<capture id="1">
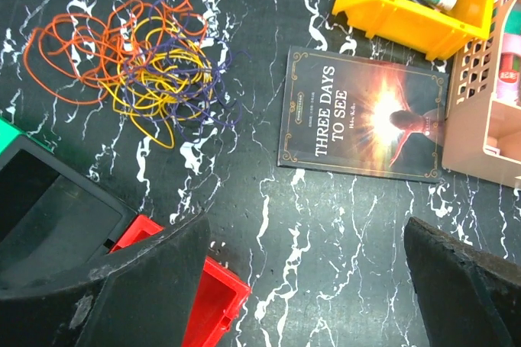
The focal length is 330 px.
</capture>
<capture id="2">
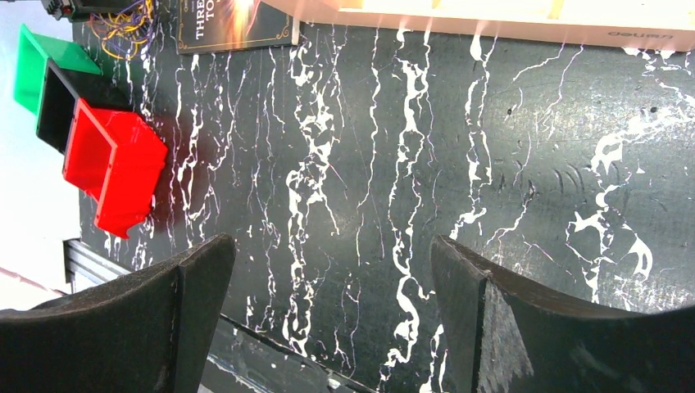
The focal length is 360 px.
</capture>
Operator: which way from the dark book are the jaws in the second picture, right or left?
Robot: right
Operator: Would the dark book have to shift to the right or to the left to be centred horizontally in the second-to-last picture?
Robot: left
